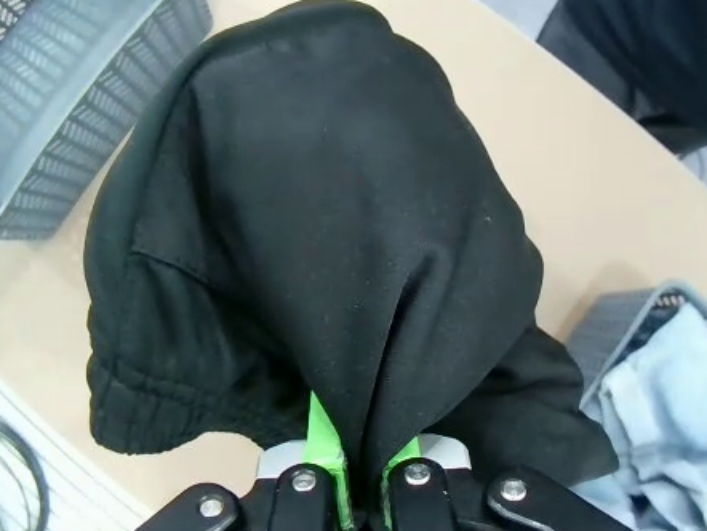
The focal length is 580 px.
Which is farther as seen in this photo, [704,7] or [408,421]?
[704,7]

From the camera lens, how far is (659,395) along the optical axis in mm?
393

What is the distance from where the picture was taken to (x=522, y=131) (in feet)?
1.726

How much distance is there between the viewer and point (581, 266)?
523 mm

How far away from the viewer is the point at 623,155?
1.724 feet

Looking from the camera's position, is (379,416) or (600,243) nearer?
(379,416)

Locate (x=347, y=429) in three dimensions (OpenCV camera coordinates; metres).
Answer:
(-0.001, 0.033, 0.113)

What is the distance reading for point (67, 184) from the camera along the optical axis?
1.599ft

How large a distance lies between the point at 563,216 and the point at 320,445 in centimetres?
46.7

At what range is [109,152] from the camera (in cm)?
51.6

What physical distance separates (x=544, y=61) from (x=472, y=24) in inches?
3.14

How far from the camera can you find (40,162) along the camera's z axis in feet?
1.359

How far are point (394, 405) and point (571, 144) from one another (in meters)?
0.483

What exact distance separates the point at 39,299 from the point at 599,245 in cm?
55.1

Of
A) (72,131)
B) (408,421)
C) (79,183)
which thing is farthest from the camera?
(79,183)

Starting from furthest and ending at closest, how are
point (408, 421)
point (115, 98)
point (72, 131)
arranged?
point (115, 98) → point (72, 131) → point (408, 421)

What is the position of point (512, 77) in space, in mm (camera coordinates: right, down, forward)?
(152, -182, 527)

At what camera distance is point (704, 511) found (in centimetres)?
34.2

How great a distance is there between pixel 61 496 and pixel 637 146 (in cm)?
80.2

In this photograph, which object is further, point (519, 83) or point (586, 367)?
point (519, 83)

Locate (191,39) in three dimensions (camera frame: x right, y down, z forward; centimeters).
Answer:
(-15.3, -20.9, 50.1)

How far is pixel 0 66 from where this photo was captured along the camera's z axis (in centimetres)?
52.5

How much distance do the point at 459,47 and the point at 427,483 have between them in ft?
1.655
